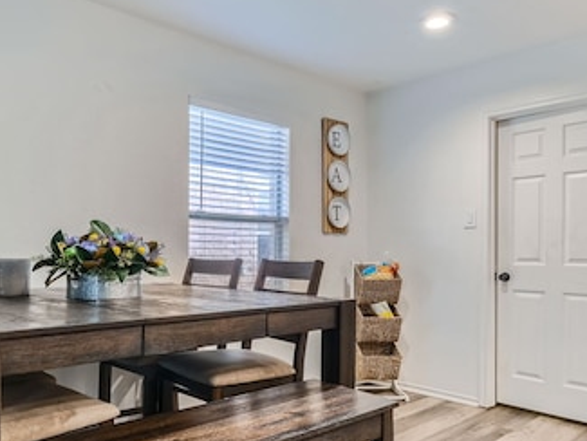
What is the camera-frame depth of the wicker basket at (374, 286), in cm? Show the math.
Edge pixels: (353, 283), (402, 283)
True size across the line of sight ~ 34.4 cm
Size in pixels = 402 - 353 = 49 px
Focal length ~ 540 px
Distance from the camera = focal length * true size / size in pixels = 540 * 34.4 / 49 = 379.1 cm
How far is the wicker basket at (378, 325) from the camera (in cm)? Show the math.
Edge pixels: (356, 325), (401, 325)
True size across the line of sight ~ 31.0 cm
Size in pixels = 401 - 356 = 45 px
Distance from the camera = focal length * true size / size in pixels = 540 * 31.0 / 45 = 372.0 cm
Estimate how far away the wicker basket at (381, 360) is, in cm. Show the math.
Edge pixels: (355, 362), (401, 362)
True size across the line of sight ~ 31.2 cm
Size in pixels = 401 - 355 = 46 px
Distance from the camera = focal length * true size / size in pixels = 540 * 31.2 / 46 = 366.3 cm
